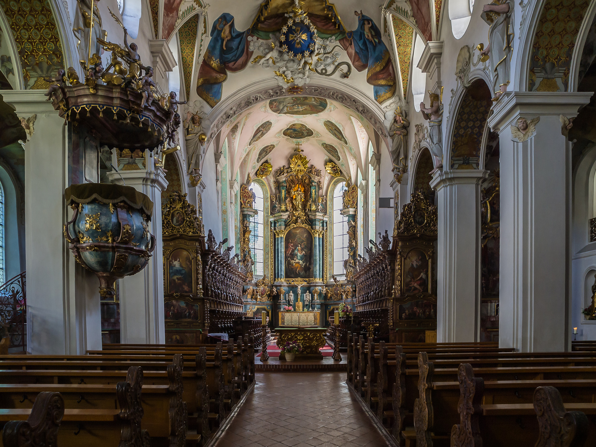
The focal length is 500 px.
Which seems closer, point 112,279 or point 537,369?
point 537,369

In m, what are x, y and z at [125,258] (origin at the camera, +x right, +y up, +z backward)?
(-1.91, -0.39, -5.53)

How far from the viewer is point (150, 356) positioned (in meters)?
5.34

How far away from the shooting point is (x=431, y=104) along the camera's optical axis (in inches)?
406

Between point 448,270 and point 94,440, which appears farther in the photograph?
point 448,270

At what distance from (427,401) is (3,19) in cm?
585

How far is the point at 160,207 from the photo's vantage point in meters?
10.1

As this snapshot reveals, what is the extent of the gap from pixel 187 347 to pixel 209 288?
6933 mm

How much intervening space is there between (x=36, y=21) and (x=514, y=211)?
6169mm

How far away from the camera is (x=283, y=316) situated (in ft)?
59.6

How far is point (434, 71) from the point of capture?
10.7 metres

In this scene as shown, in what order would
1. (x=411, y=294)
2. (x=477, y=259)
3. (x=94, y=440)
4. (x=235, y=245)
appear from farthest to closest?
(x=235, y=245) → (x=411, y=294) → (x=477, y=259) → (x=94, y=440)

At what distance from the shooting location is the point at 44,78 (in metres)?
5.60

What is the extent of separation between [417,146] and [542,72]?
19.1ft

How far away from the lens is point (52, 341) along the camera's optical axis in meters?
5.59

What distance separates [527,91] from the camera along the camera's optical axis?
20.4 ft

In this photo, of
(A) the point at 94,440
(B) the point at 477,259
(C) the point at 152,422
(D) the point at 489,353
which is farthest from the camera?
(B) the point at 477,259

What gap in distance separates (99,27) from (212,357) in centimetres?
472

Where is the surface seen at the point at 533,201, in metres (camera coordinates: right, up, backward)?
(2.91, 0.27, -6.17)

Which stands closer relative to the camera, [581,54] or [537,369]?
[537,369]

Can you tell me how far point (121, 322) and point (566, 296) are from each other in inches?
285

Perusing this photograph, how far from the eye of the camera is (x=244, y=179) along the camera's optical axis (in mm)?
23938

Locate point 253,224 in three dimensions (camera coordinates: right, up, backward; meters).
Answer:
(-2.32, -0.08, -26.05)
